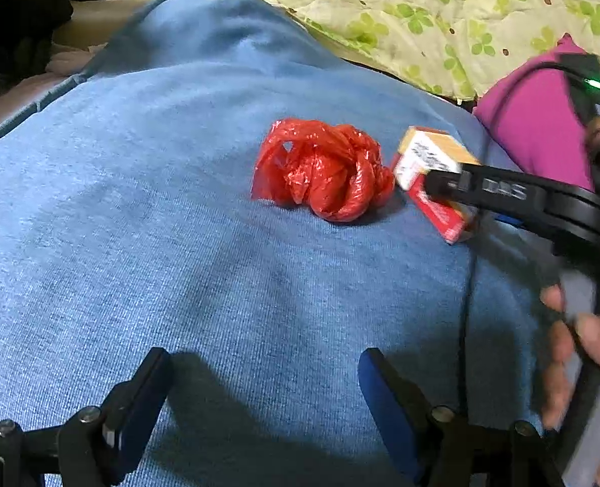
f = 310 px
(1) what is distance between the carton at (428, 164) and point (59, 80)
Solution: Approx. 17.3 in
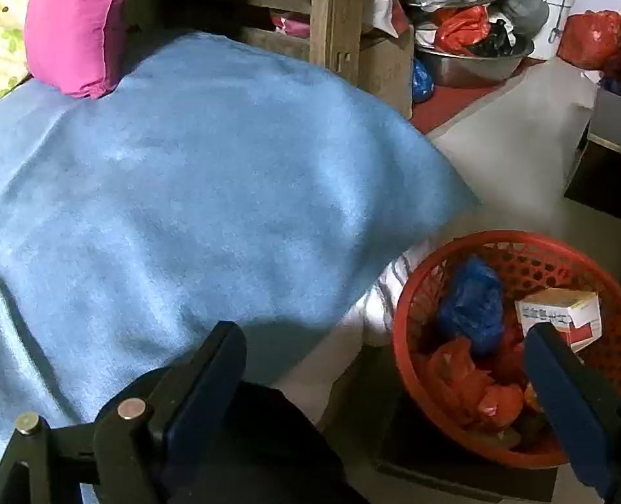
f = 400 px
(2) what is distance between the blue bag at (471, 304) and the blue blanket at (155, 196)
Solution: Approx. 11.9 in
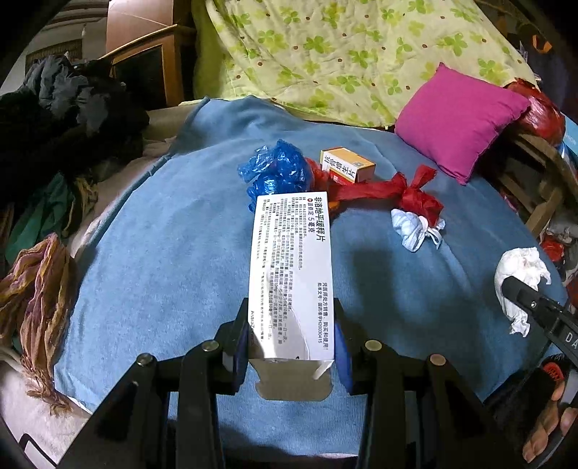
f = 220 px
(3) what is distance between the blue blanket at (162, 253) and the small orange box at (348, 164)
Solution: Approx. 11.1 in
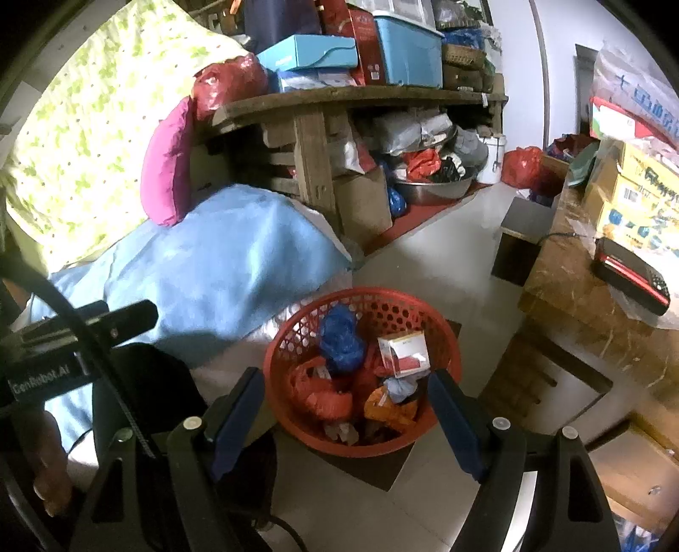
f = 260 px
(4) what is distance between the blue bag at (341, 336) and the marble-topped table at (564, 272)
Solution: Approx. 11.5 in
